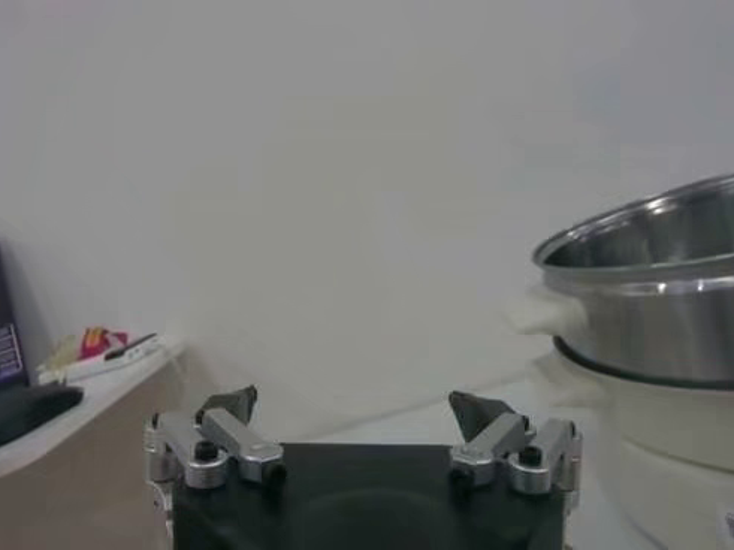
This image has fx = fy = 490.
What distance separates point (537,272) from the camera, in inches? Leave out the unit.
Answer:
26.7
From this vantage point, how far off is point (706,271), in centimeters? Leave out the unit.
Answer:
26.0
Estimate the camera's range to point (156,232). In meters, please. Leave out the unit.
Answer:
0.710
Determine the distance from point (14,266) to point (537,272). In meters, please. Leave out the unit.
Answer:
0.785
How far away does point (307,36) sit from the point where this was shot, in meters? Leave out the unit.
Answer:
0.662
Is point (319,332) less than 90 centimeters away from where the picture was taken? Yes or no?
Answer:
yes
